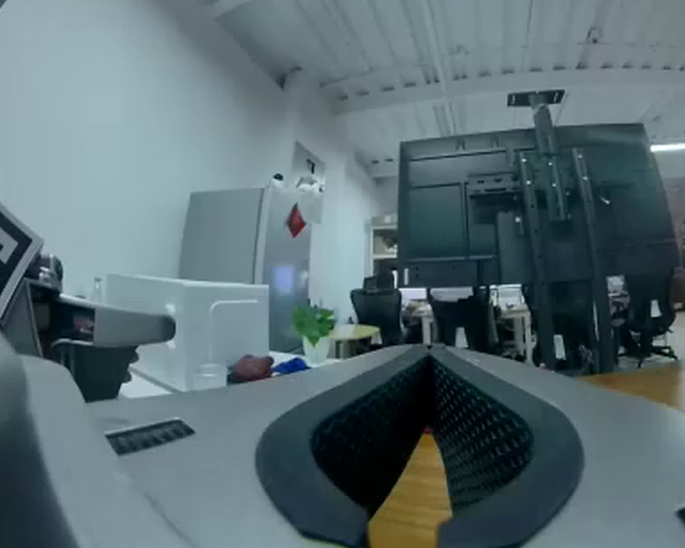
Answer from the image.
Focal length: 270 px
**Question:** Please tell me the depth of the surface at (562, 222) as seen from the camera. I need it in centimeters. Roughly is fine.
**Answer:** 79 centimeters or so.

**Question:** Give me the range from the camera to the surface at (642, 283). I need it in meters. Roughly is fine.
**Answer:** It's roughly 1.55 meters from the lens.

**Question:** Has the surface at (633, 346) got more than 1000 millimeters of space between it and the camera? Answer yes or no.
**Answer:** yes

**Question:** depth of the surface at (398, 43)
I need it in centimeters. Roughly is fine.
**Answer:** 173 centimeters.

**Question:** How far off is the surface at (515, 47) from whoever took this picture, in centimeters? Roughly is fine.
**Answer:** 144 centimeters or so.

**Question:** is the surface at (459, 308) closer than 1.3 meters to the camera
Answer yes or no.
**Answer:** no

